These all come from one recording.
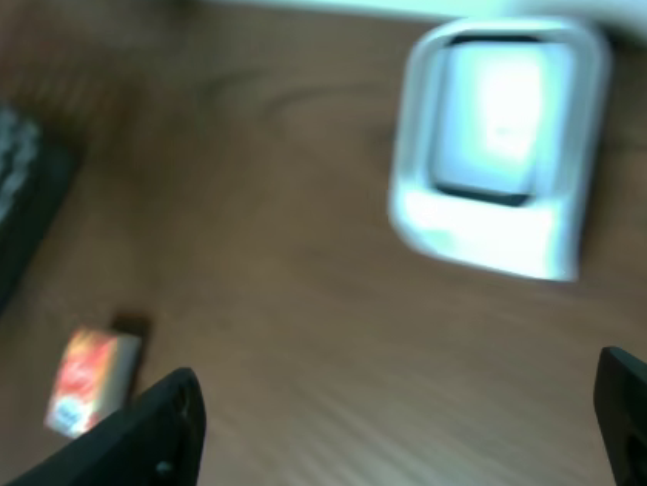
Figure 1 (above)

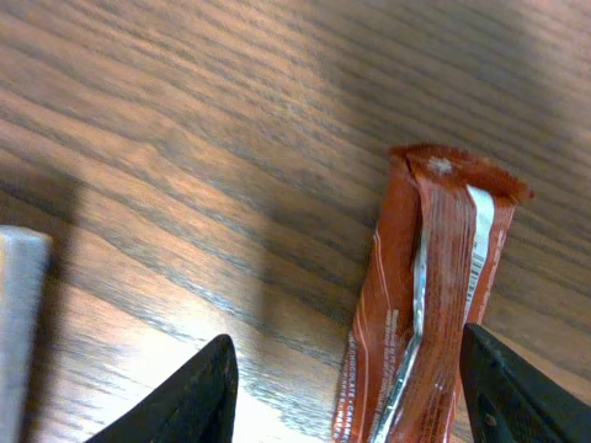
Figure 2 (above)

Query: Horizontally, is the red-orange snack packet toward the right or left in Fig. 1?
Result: left
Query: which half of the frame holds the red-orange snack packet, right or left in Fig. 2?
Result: right
